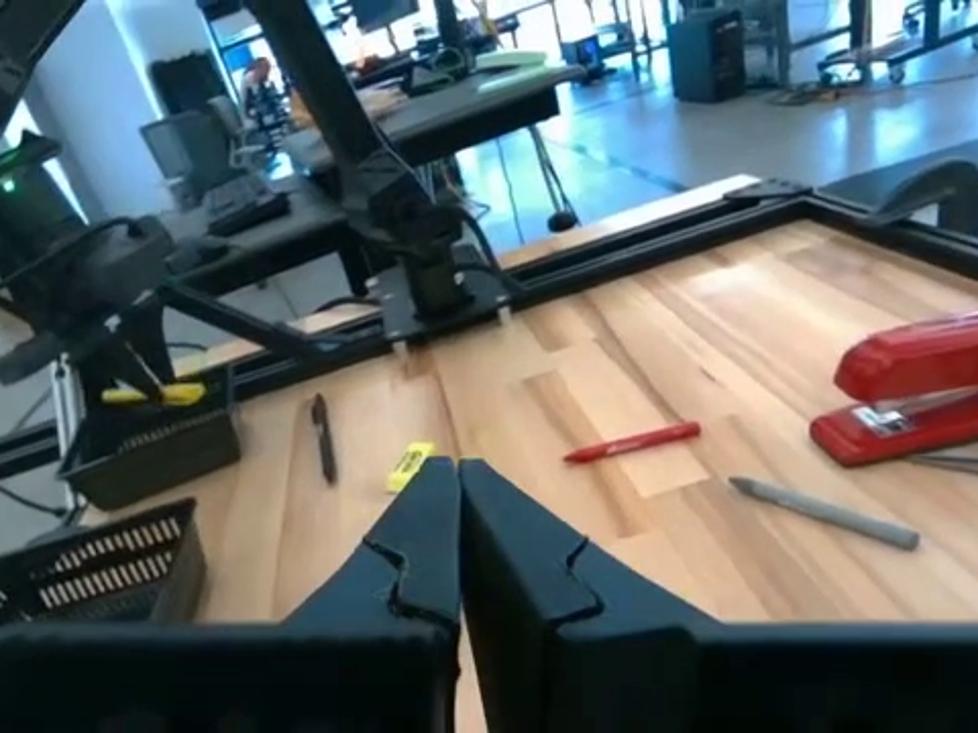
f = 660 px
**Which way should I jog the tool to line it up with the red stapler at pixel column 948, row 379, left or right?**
right

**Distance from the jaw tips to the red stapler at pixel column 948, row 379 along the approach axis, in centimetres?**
21.7 centimetres

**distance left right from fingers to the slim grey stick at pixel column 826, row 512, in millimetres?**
right 205 millimetres

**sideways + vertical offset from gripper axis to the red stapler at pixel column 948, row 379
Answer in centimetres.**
right 27.1 centimetres, down 6.7 centimetres

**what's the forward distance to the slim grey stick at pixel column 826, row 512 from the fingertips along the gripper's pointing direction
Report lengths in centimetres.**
18.9 centimetres

